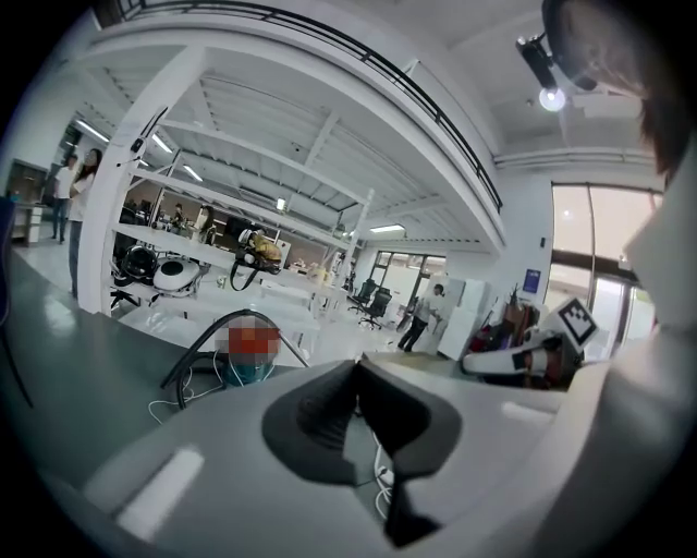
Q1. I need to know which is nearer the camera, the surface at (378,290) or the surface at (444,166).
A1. surface at (444,166)

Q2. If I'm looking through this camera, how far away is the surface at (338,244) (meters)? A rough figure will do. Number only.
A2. 1.3

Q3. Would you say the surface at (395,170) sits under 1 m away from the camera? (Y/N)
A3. N

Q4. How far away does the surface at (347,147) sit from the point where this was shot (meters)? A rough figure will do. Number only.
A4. 2.0

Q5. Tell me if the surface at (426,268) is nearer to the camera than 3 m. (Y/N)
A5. N

